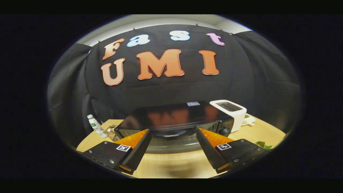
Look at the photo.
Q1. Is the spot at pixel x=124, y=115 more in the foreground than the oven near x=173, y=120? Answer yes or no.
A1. No

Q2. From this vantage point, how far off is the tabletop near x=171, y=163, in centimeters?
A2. I'd estimate 24.4 centimeters.

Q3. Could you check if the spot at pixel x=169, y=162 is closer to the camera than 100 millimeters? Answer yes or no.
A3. No

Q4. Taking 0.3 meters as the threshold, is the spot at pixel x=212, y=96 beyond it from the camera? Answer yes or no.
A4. Yes

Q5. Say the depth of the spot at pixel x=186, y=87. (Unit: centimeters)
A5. I'd estimate 69.2 centimeters.

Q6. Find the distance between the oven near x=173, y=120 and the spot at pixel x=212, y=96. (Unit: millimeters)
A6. Roughly 568 millimeters.

